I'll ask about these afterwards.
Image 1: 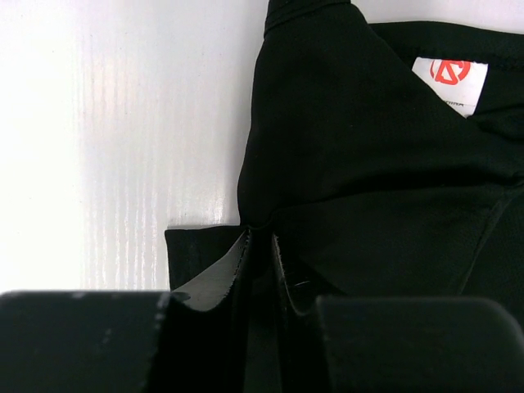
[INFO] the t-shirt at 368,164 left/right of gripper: Right.
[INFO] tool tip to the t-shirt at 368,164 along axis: 1.5 centimeters.
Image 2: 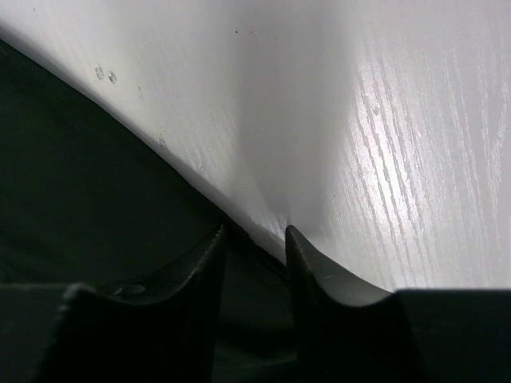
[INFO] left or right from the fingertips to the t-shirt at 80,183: Left.
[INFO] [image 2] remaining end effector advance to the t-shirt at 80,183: 2.0 centimeters.
